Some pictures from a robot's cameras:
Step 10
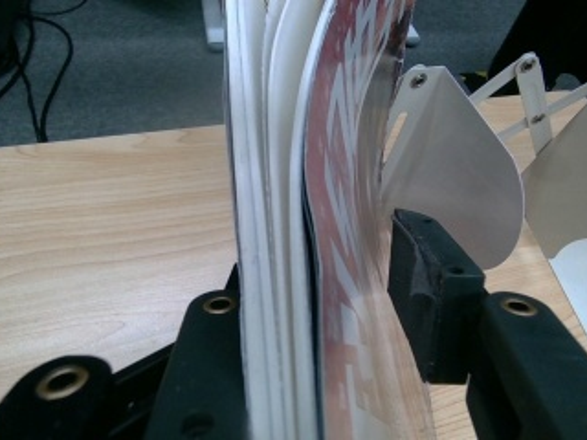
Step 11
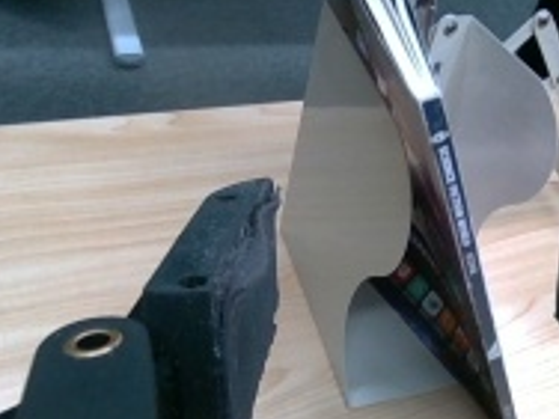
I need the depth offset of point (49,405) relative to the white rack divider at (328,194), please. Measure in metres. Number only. -0.281
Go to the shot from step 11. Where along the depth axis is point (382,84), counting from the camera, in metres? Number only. 0.257
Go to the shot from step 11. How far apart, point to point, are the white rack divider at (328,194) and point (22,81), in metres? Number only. 1.388
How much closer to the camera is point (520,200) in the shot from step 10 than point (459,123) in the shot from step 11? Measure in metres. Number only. 0.219
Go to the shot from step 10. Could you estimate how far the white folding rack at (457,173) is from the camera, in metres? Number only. 0.216
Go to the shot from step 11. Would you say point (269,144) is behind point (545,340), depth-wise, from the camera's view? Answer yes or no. Yes
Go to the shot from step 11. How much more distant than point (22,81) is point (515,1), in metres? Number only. 0.722
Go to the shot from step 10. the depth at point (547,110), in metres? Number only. 0.272
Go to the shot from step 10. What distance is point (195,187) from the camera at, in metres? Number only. 0.340
